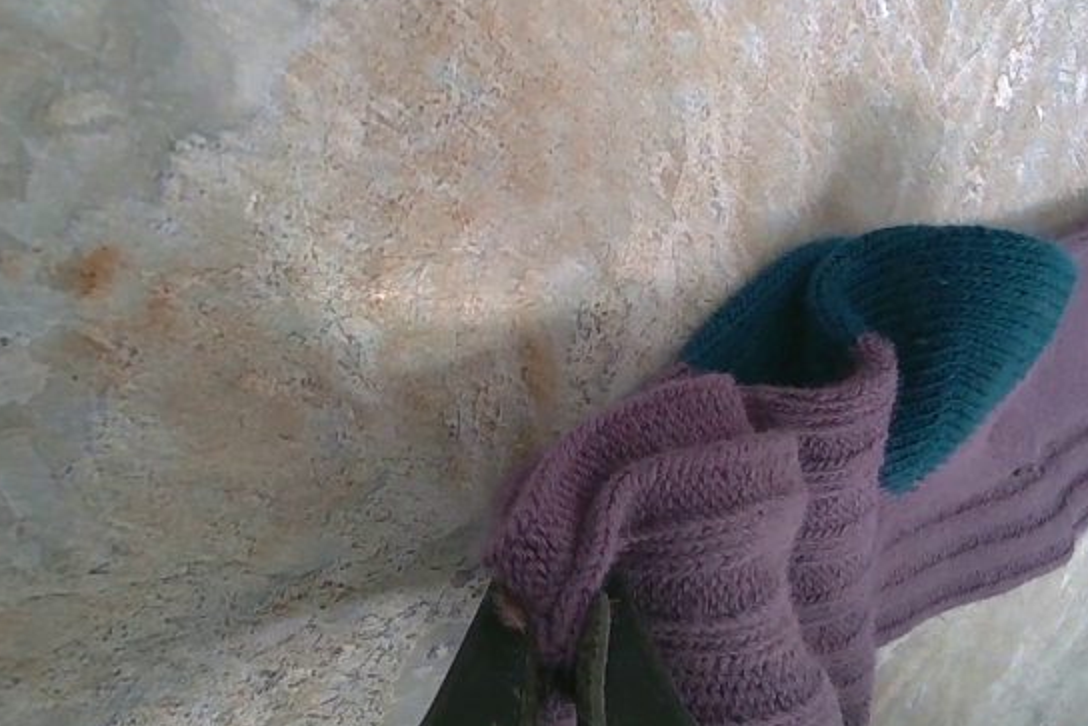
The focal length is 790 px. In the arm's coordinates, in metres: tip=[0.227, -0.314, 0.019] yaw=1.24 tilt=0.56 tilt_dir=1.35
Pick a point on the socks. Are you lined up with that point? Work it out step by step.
Socks: pixel (785, 513)
Spot straight below the gripper: (500, 545)
Gap right in the image ~ 0.024 m
Gap up in the image ~ 0.011 m
Image right, in the arm's axes = (cos(yaw), sin(yaw)) = (cos(1.24), sin(1.24)) = (0.325, 0.946)
Image up, in the arm's axes = (-sin(yaw), cos(yaw)) = (-0.946, 0.325)
Move = gap right * image right + gap up * image up = 0.024 * (0.325, 0.946) + 0.011 * (-0.946, 0.325) = (-0.003, 0.026) m
Goal = tip + move = (0.227, -0.314) + (-0.003, 0.026) = (0.224, -0.288) m
Length of the move = sqrt((-0.003)**2 + 0.026**2) = 0.026 m
Lined up (within 0.02 m)? 0.026 >= 0.02, so no
